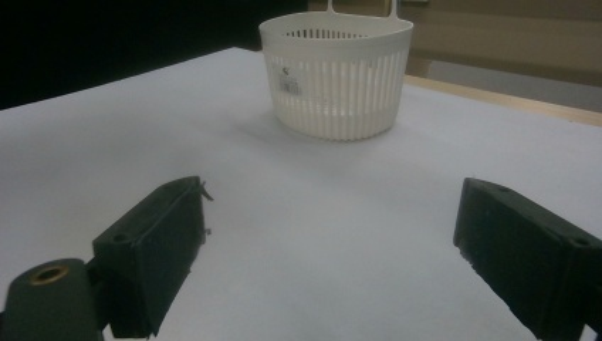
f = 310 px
i need the depth for the basket at (334, 76)
roughly 0.282 m
Distance of pixel (381, 29) from the lens?
roughly 0.339 m
What depth does the camera see pixel (579, 36) at?
roughly 1.238 m
From the camera, how far is pixel (269, 316)?
roughly 0.173 m
I need the actual distance from the basket at (334, 76) to pixel (446, 105), not the on-screen one.
roughly 0.175 m
